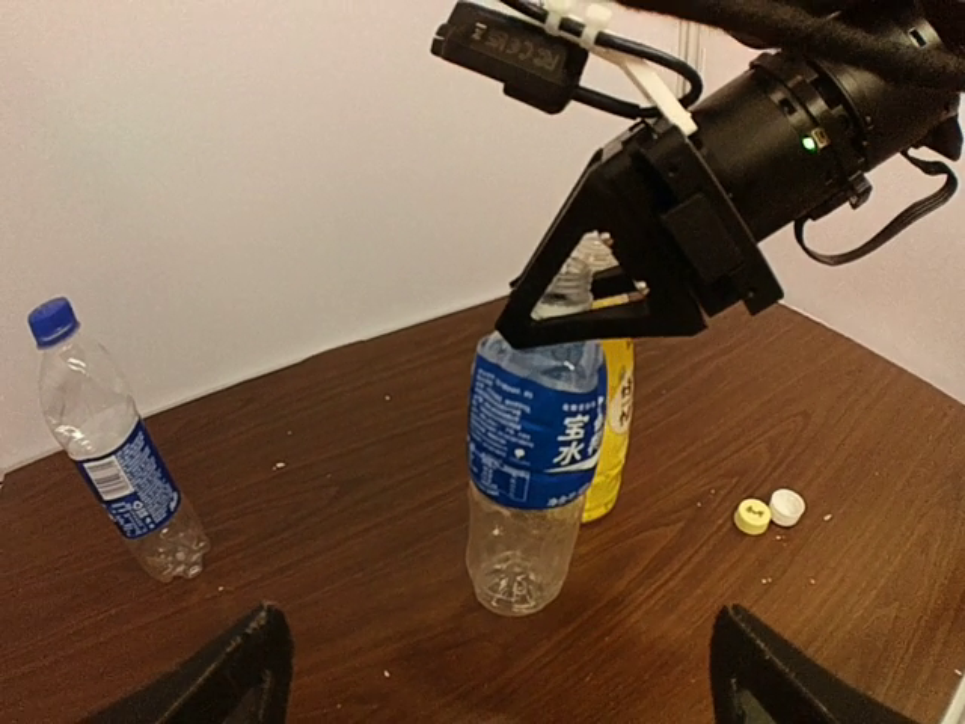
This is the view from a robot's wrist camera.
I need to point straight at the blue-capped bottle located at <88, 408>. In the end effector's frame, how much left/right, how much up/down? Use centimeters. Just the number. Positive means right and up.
(-25.1, -2.9)
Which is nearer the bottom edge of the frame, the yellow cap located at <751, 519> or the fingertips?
the fingertips
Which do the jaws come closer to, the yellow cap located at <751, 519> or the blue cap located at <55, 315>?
blue cap
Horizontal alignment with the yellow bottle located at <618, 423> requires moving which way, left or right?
right
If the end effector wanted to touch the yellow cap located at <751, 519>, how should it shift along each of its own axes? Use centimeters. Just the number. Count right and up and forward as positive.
(20.6, -17.1, 22.8)
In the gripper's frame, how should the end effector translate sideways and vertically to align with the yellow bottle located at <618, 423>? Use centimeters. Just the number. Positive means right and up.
(8.1, -8.1)
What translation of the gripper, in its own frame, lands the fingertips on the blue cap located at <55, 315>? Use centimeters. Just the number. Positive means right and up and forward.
(-25.4, 3.1, 14.3)
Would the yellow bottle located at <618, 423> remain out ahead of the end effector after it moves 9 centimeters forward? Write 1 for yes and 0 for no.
1
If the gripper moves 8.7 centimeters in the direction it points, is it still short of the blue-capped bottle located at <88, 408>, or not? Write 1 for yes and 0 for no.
1
